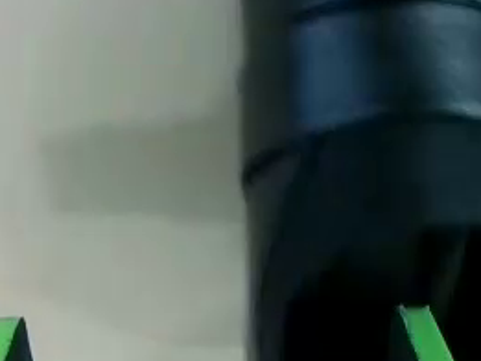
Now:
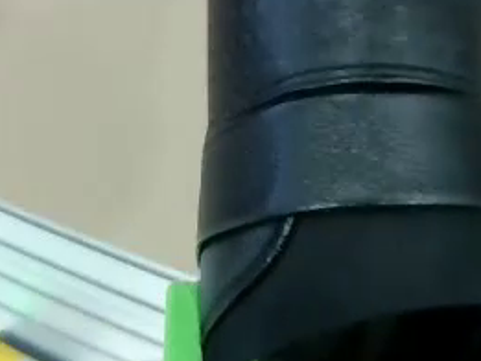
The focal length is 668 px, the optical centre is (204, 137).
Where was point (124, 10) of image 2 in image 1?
out of view
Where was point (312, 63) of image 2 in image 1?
moved
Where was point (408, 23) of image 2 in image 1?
moved
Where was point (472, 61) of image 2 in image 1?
on the gripper
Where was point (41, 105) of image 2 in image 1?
out of view
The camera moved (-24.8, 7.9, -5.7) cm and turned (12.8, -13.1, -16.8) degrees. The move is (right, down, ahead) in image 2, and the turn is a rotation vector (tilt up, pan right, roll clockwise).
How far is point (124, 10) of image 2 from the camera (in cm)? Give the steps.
In image 1: out of view, so can't triangulate
Depth by eye ≈ 35.9 cm
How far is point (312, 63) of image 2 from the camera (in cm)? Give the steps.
In image 1: it moved, so can't triangulate
Depth by eye ≈ 11.7 cm
